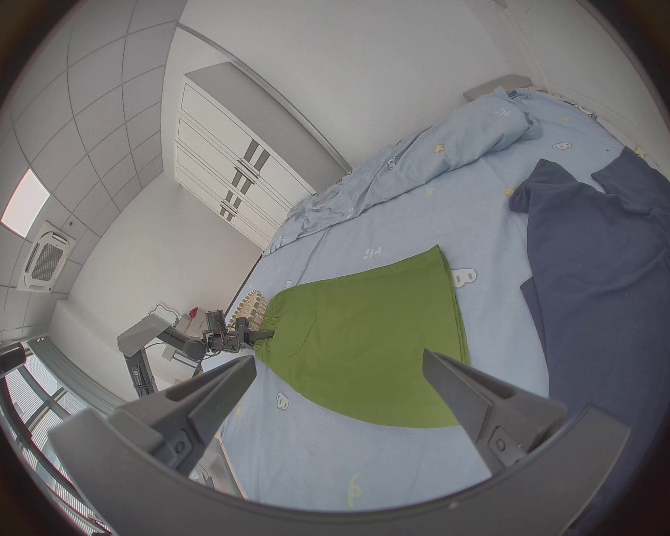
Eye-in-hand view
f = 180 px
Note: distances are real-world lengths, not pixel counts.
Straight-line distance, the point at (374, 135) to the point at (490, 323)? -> It comes to 159.5 cm.
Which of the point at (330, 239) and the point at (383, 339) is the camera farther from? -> Probably the point at (330, 239).
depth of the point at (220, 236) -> The depth is 297.9 cm.
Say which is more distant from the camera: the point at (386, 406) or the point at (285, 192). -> The point at (285, 192) is further away.
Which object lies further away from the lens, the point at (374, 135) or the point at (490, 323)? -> The point at (374, 135) is the more distant one.
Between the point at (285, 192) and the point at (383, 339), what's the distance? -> Around 153.5 cm.
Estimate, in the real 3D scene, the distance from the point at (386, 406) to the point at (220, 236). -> They're about 360.8 cm apart.
